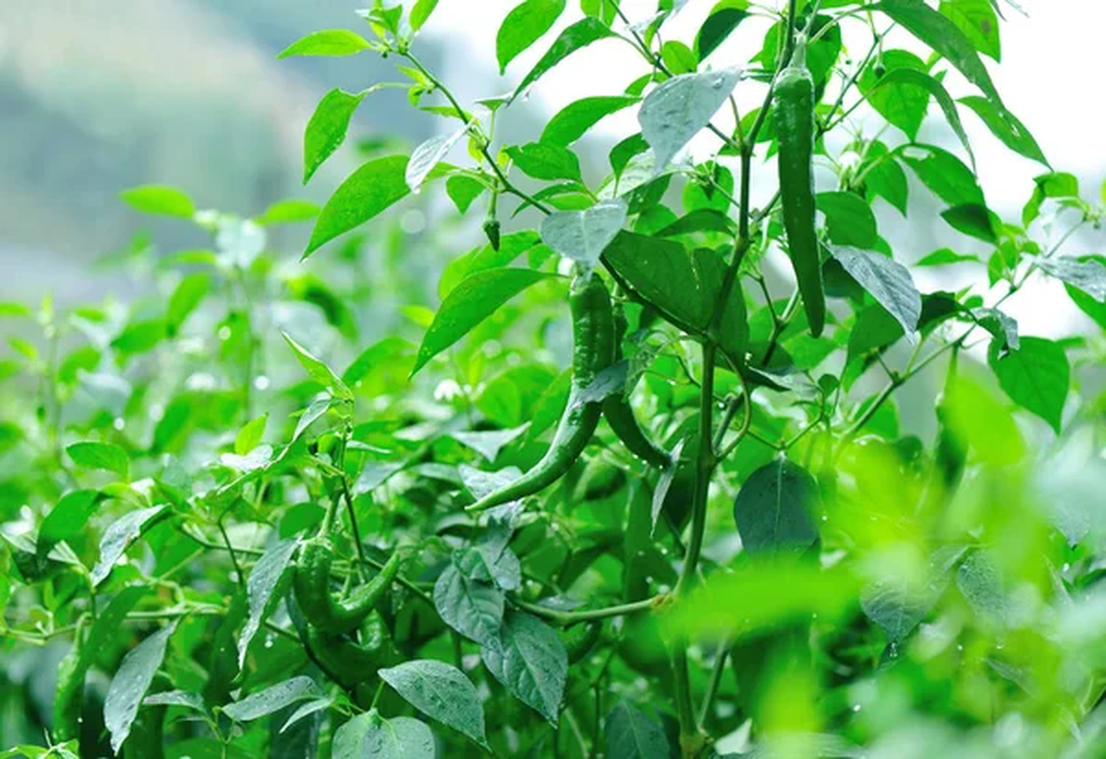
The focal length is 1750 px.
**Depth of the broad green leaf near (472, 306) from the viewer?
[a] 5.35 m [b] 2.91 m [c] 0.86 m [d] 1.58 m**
c

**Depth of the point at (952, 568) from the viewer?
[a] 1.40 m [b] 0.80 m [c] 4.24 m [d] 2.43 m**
b

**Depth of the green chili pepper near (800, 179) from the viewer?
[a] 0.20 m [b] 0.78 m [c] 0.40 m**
b

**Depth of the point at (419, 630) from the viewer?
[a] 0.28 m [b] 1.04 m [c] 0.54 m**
b

